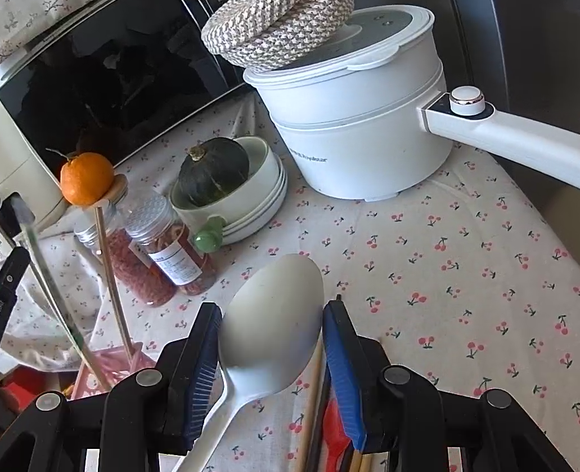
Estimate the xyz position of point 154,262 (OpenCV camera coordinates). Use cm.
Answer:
(-15.6, 3.2, 37.8)

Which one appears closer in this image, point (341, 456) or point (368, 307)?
point (341, 456)

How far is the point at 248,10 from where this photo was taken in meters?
0.258

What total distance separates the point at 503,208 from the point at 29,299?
801 mm

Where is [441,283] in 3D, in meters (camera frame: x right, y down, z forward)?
(0.141, 0.045, 0.299)

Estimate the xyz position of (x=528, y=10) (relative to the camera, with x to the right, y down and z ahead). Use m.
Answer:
(0.346, -0.313, 0.326)

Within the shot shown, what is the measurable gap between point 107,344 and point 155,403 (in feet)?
1.354

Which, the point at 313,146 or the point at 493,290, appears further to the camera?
the point at 313,146

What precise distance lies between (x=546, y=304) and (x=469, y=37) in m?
0.361

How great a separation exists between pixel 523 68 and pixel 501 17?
9.4 centimetres

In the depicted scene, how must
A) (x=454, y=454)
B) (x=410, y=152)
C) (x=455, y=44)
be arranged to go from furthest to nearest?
(x=455, y=44)
(x=410, y=152)
(x=454, y=454)

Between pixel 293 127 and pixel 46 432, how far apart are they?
13.97 inches

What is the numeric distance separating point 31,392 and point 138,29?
1047 millimetres

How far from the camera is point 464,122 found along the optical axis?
275 millimetres

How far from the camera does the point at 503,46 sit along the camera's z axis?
33.8 cm

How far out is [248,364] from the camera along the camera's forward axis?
0.106m

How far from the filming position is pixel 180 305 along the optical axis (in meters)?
0.412

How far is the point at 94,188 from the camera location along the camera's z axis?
41.3 centimetres

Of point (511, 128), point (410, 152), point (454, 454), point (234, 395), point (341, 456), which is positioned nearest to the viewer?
point (234, 395)

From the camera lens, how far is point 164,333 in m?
0.388

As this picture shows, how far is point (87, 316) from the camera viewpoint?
2.092ft

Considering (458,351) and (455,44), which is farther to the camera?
(455,44)

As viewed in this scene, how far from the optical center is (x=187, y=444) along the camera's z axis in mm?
64
